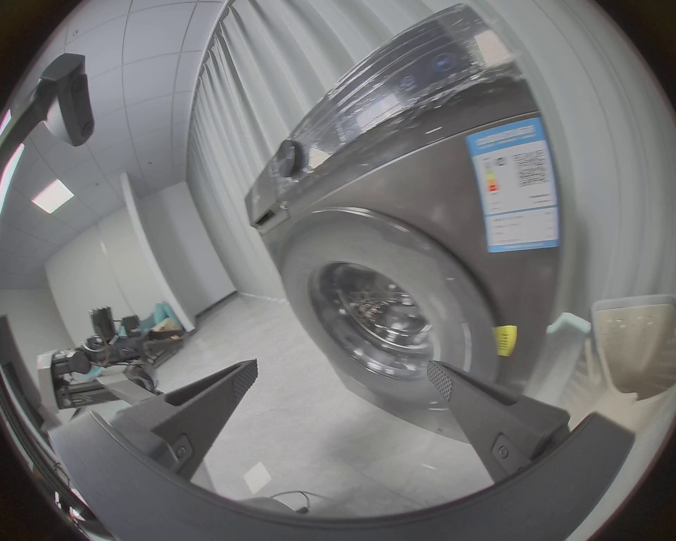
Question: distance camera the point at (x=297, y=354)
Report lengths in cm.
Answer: I'd estimate 108.9 cm.

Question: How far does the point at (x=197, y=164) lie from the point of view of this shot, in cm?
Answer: It's about 208.3 cm away.

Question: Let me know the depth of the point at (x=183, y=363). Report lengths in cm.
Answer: Roughly 155.7 cm.

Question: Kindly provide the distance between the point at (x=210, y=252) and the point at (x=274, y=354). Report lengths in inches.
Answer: ~132.0 in

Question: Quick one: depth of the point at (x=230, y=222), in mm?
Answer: 2061 mm.

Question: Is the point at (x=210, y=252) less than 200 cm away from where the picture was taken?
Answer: no

